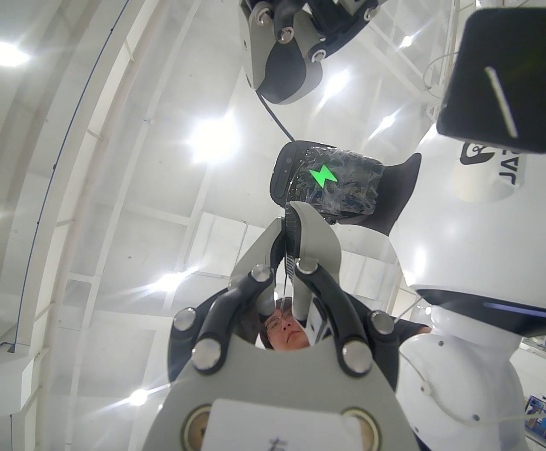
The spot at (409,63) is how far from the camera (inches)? Around 178.1 in.
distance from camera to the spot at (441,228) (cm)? It's 22.7 cm away.
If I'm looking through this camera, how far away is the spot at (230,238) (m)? The depth is 4.137 m.
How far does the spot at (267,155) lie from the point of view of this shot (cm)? 403.9 cm, roughly.
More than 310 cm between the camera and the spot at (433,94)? yes
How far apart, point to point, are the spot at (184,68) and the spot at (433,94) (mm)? About 5428 mm.
